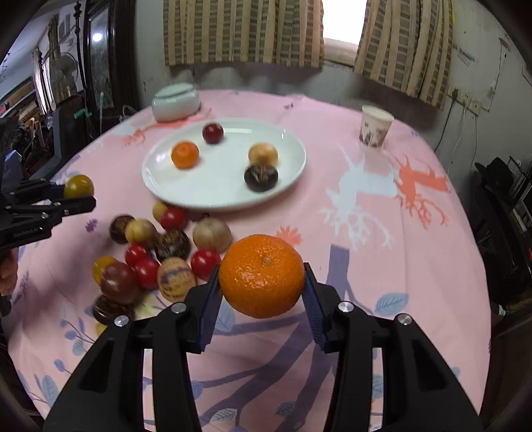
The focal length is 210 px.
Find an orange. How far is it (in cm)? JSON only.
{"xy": [262, 275], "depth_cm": 9.5}
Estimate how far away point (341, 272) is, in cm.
20.3
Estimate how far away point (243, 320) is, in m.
0.170
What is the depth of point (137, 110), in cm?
120.3
